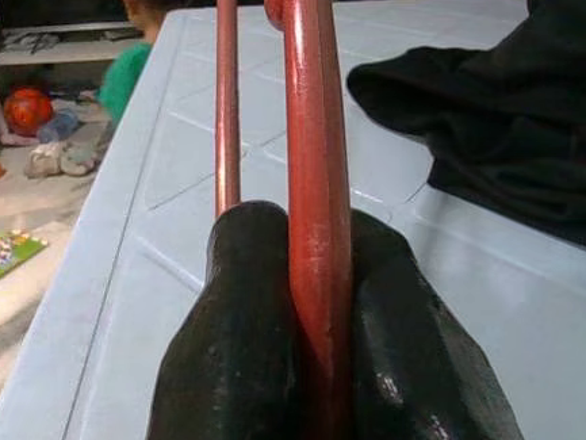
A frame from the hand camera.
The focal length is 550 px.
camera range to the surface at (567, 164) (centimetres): 26.1
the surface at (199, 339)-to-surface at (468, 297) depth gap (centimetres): 17.1
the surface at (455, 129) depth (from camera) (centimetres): 31.6
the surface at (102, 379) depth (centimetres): 19.6
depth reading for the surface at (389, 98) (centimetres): 37.1
